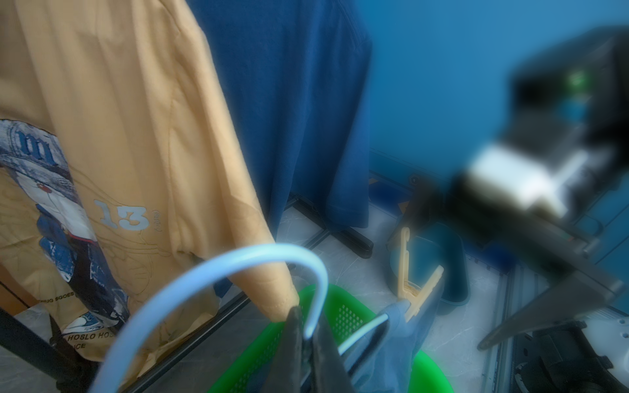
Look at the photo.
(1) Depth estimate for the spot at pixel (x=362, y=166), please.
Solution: approx. 10.7 in
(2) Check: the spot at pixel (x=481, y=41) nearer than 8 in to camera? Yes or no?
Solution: no
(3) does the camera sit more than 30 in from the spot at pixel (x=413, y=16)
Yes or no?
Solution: no
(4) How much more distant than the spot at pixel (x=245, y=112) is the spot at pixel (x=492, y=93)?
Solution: approx. 9.4 in
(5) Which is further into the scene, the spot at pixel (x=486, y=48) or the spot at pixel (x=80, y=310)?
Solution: the spot at pixel (x=486, y=48)
